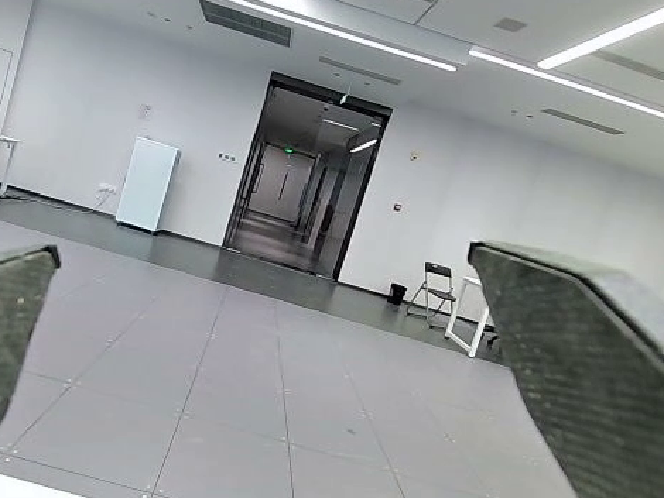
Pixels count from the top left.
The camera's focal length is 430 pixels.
(1) Camera-to-point (510, 343) range?
Solution: 8.7 cm
(2) Point (575, 281) is how far from the camera?
Solution: 7.0 cm
(3) Distance of point (262, 435) from the lens?
Solution: 166.7 cm
(4) Depth reading at point (180, 384)?
Solution: 184.2 cm
(5) Need depth of point (561, 397) from the camera.
Solution: 7.5 cm
